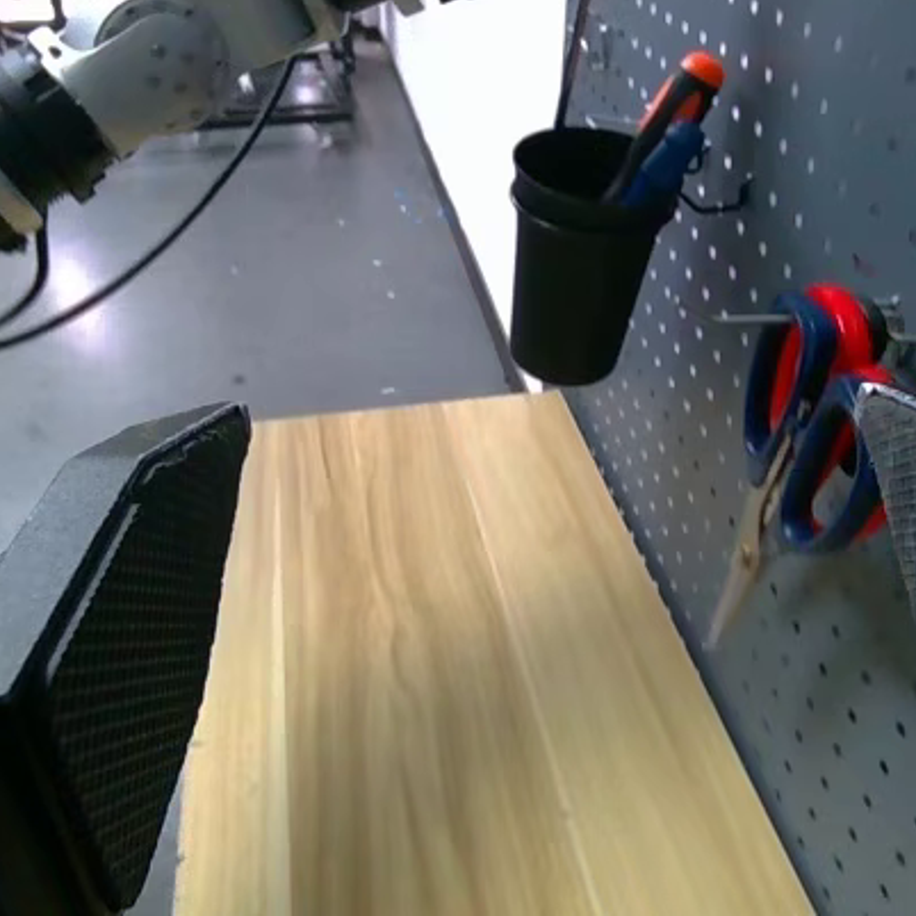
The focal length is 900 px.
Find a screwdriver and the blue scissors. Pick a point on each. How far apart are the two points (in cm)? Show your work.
Screwdriver: pixel (684, 96), depth ≈ 38.1 cm
Blue scissors: pixel (816, 356), depth ≈ 29.7 cm
Gap in the image plane ≈ 11.4 cm
Depth gap = 38.1 − 29.7 = 8.4 cm
Straight-line distance = √(gap in the image plane² + depth gap²) = √(11.4² + 8.4²) = 14.2 cm
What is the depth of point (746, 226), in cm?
41.7
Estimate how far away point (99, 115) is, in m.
0.346
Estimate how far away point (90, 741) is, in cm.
6.4
